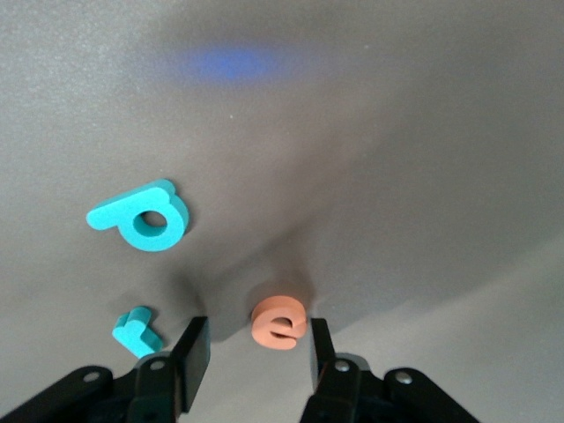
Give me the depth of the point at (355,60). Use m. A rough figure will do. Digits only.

0.11

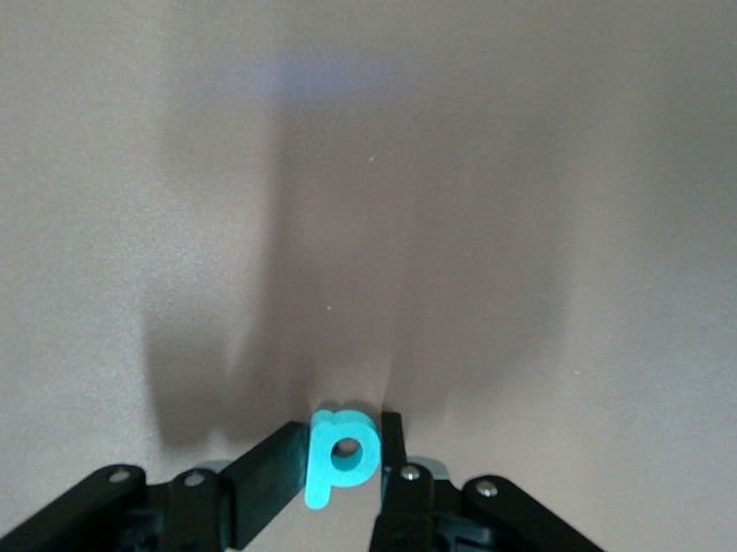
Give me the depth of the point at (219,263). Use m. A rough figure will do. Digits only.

0.14

